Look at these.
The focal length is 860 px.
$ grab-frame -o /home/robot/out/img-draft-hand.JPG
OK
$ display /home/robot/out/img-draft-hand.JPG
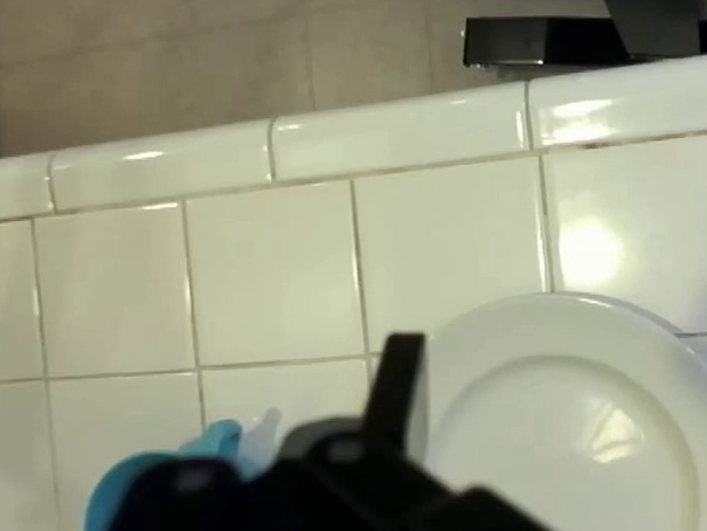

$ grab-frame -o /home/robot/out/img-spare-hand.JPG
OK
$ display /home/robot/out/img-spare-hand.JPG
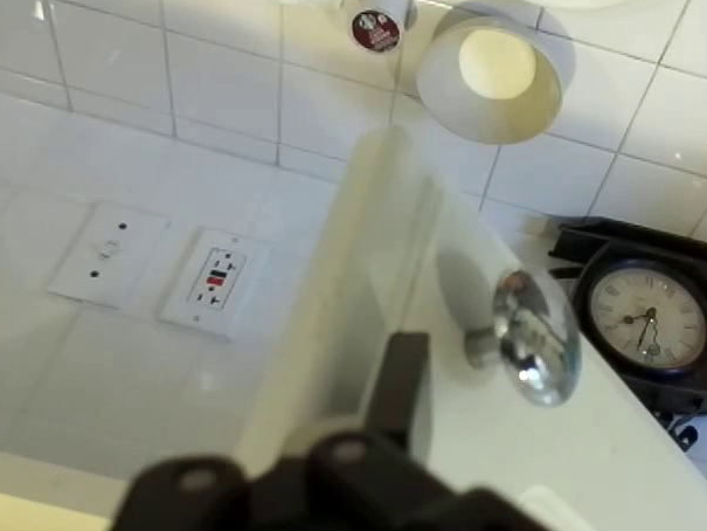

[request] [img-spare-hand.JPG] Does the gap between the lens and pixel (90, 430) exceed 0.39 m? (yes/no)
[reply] Yes.
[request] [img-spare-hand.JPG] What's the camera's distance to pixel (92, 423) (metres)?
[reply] Somewhere near 0.753 m.
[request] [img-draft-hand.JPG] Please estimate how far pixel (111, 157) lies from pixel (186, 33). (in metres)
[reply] That's roughly 1.073 m.
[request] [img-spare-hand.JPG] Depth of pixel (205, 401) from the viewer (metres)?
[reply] I'd estimate 0.770 m.
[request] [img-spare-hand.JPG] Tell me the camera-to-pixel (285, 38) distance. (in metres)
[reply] It's about 0.810 m away.
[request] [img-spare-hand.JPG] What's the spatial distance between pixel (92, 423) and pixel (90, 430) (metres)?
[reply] It comes to 0.007 m.
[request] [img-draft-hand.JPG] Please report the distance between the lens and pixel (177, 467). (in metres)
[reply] Around 0.112 m.
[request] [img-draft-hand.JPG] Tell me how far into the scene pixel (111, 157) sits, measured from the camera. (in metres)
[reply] The depth is 0.563 m.
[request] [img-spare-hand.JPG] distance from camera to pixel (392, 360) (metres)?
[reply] It's 0.144 m away.
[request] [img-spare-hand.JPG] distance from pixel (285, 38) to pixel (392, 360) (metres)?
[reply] Somewhere around 0.705 m.
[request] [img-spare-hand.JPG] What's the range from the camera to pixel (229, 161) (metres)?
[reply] Looks like 0.943 m.
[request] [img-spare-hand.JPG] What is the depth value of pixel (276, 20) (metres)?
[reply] About 0.796 m from the camera.
